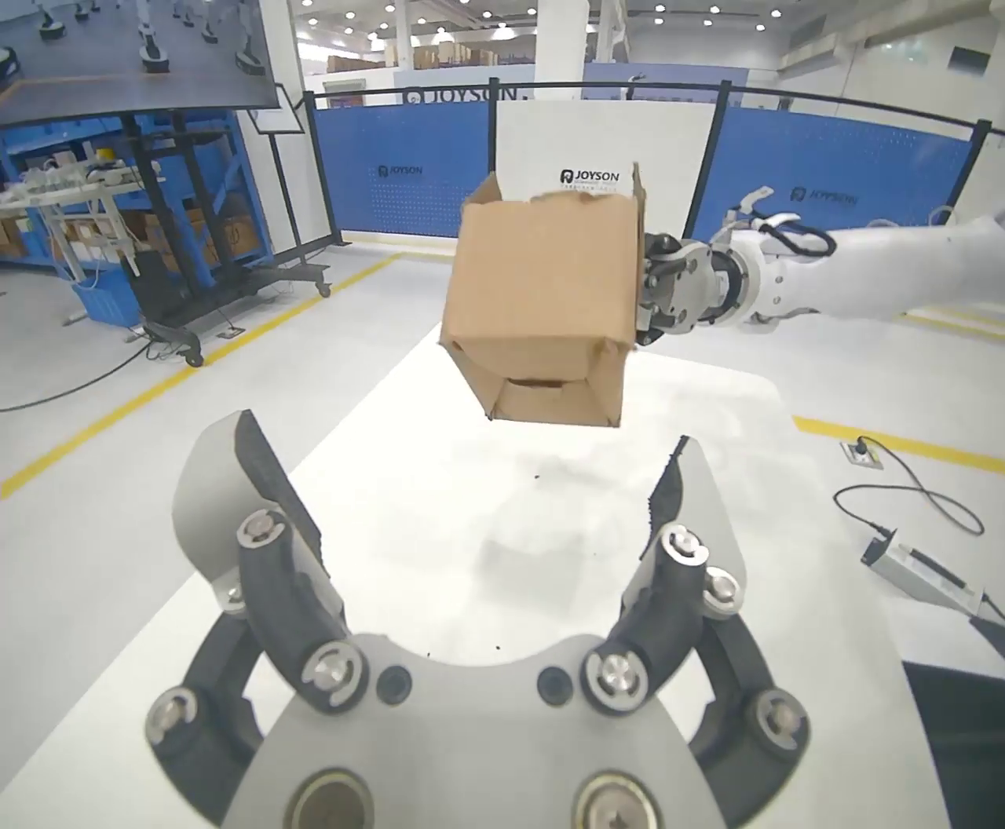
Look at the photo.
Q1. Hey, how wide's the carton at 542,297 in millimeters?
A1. 77

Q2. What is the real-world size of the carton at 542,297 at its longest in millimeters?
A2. 121

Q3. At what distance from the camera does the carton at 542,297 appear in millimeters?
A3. 150

